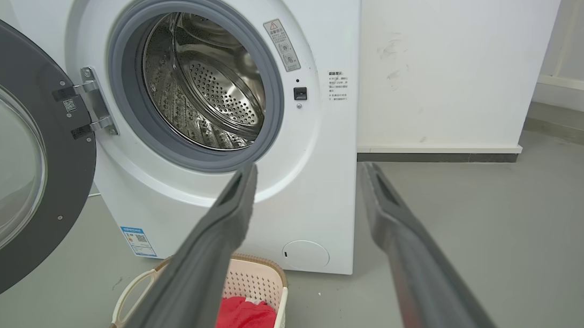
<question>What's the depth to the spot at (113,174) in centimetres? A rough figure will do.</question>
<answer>The spot at (113,174) sits about 61 cm away.</answer>
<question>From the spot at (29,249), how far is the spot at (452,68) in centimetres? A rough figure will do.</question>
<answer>Close to 121 cm.</answer>
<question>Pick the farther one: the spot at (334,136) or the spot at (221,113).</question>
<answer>It's the spot at (221,113).</answer>
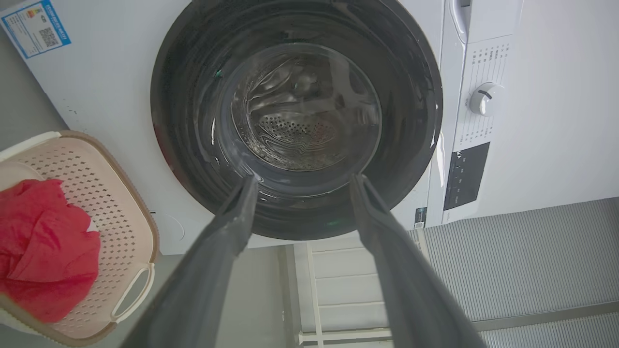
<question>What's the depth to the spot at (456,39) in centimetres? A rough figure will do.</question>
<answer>The spot at (456,39) sits about 37 cm away.</answer>
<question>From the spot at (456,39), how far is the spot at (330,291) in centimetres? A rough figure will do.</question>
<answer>Close to 180 cm.</answer>
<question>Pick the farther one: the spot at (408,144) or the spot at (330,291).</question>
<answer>It's the spot at (330,291).</answer>
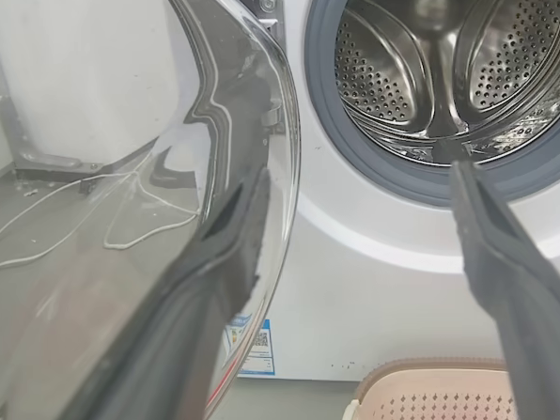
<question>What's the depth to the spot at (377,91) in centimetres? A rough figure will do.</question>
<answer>The spot at (377,91) sits about 77 cm away.</answer>
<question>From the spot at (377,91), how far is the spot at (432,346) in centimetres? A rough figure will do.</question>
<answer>Close to 42 cm.</answer>
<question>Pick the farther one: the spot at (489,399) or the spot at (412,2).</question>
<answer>It's the spot at (412,2).</answer>
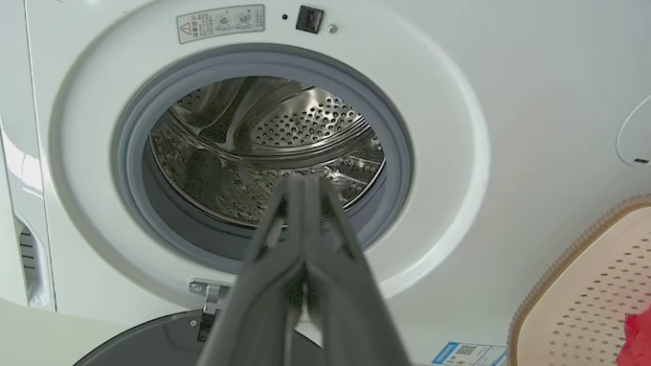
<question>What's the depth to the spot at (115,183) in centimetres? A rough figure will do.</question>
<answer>The spot at (115,183) sits about 54 cm away.</answer>
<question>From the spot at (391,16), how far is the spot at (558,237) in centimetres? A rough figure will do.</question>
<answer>Close to 37 cm.</answer>
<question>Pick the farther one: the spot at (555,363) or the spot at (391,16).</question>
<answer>It's the spot at (555,363).</answer>
